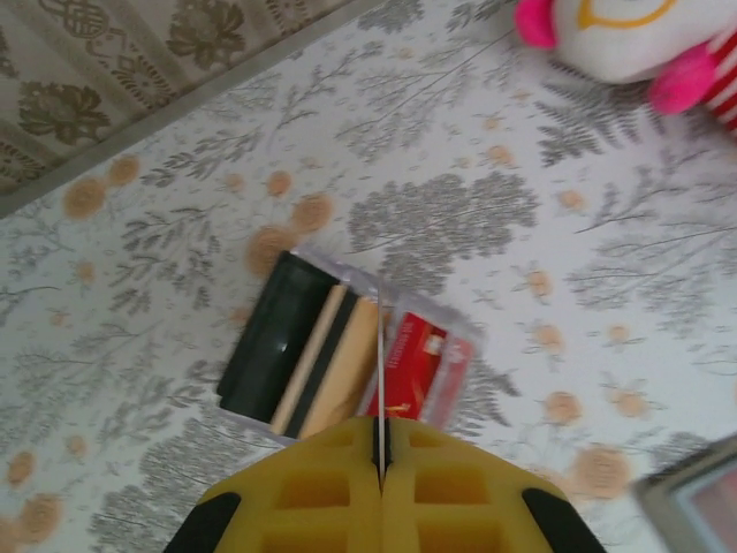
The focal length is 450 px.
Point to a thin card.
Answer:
(381, 392)

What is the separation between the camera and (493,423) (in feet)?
0.89

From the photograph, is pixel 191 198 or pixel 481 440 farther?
pixel 191 198

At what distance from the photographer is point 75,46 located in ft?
1.10

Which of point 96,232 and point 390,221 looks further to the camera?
point 96,232

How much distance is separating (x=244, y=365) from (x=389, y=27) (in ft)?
0.98

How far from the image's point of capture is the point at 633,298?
27.7cm

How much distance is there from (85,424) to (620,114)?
43.9 cm

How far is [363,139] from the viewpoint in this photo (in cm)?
34.4

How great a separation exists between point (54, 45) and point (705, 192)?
1.531 feet

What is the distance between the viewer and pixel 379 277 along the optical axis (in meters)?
0.31

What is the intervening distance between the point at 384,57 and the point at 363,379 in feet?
0.85

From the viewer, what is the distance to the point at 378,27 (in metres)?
0.37

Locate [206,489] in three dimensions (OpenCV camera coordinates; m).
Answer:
(-0.108, 0.139, 0.291)

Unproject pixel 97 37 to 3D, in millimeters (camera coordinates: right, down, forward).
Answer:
(-209, -182, 337)

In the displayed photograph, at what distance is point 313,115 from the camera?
35.8 centimetres

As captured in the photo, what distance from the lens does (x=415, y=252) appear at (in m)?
0.31

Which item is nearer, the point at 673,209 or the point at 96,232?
the point at 673,209
